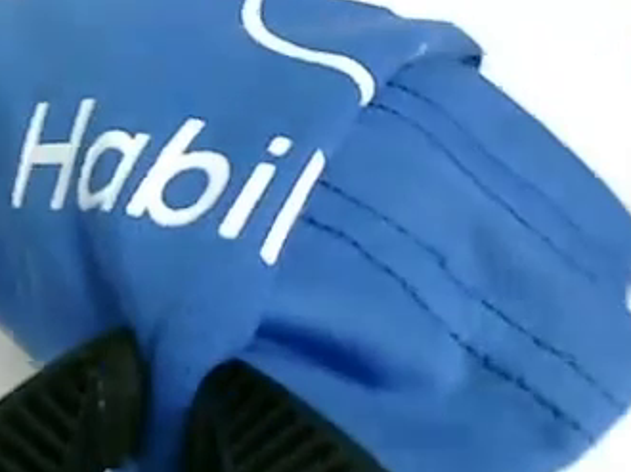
<question>Find the distance between the point at (33, 442) and the camera. Give it in m.</question>
<answer>approximately 0.103 m</answer>
<question>Find the depth of the point at (253, 471). Give it in m.</question>
<answer>approximately 0.104 m</answer>
<question>distance camera the point at (270, 446)
Give it in m.</question>
<answer>approximately 0.108 m</answer>
<question>Which of the two, the point at (194, 421) or the point at (630, 161), is further from the camera?</question>
<answer>the point at (630, 161)</answer>
<question>How far does the camera sit from the point at (224, 381)? Give it in m.</question>
<answer>approximately 0.125 m</answer>
<question>Where along the depth axis is the point at (570, 102), counting from the camera? Give it in m.</question>
<answer>approximately 0.323 m</answer>
